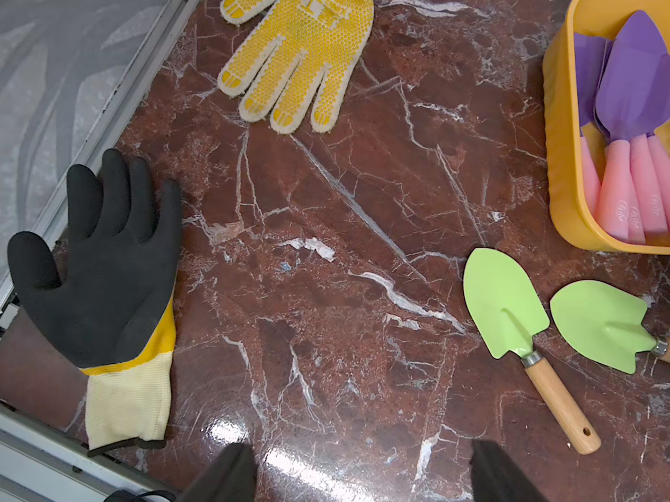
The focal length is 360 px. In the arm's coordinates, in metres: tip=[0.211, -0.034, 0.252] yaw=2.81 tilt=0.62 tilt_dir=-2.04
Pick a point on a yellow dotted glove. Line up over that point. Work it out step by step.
Yellow dotted glove: pixel (300, 36)
Where the gripper would land: (335, 356)
Error right in the picture ≈ -0.039 m
Error up in the picture ≈ 0.304 m
Picture right, in the arm's axes = (cos(yaw), sin(yaw)) = (cos(2.81), sin(2.81)) = (-0.946, 0.326)
Picture up, in the arm's axes = (-sin(yaw), cos(yaw)) = (-0.326, -0.946)
Move = error right × picture right + error up × picture up = -0.039 × (-0.946, 0.326) + 0.304 × (-0.326, -0.946) = (-0.062, -0.300) m
New position = tip + move = (0.211, -0.034) + (-0.062, -0.300) = (0.149, -0.334) m
Length of the move = √((-0.062)² + (-0.300)²) = 0.306 m
Lined up already (within 0.02 m)? 0.306 ≥ 0.02, so no
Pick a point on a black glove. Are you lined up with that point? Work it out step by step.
Black glove: pixel (108, 262)
Where the gripper would land: (335, 356)
Error right in the picture ≈ -0.194 m
Error up in the picture ≈ 0.078 m
Picture right, in the arm's axes = (cos(yaw), sin(yaw)) = (cos(2.81), sin(2.81)) = (-0.946, 0.326)
Picture up, in the arm's axes = (-sin(yaw), cos(yaw)) = (-0.326, -0.946)
Move = error right × picture right + error up × picture up = -0.194 × (-0.946, 0.326) + 0.078 × (-0.326, -0.946) = (0.158, -0.137) m
New position = tip + move = (0.211, -0.034) + (0.158, -0.137) = (0.369, -0.171) m
Length of the move = √(0.158² + (-0.137)²) = 0.209 m
Lined up (within 0.02 m)? 0.209 ≥ 0.02, so no
